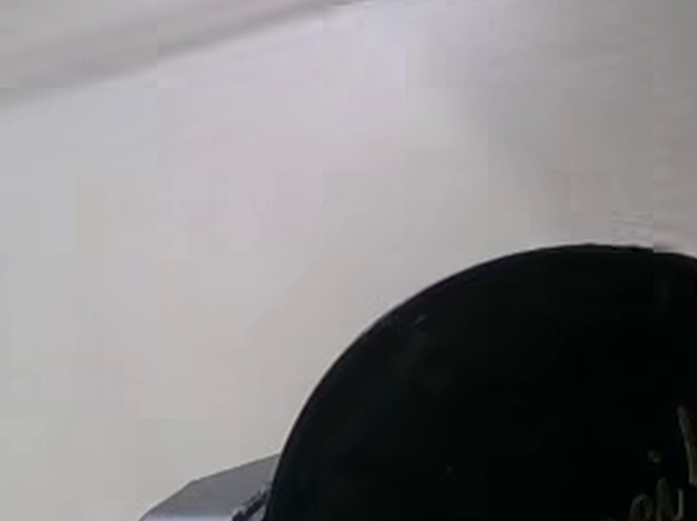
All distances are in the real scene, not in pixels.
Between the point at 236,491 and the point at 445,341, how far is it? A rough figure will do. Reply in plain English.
Straight-line distance, the point at 445,341 to the point at 236,491: 2 cm.
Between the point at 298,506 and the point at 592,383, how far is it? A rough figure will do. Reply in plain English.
Straight-line distance, the point at 592,383 to the point at 298,506: 2 cm.
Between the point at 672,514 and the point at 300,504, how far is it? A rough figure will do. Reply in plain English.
Straight-line distance, the point at 300,504 to the point at 672,514: 3 cm.
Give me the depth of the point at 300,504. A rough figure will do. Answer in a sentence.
The picture puts the point at 300,504 at a depth of 7 cm.
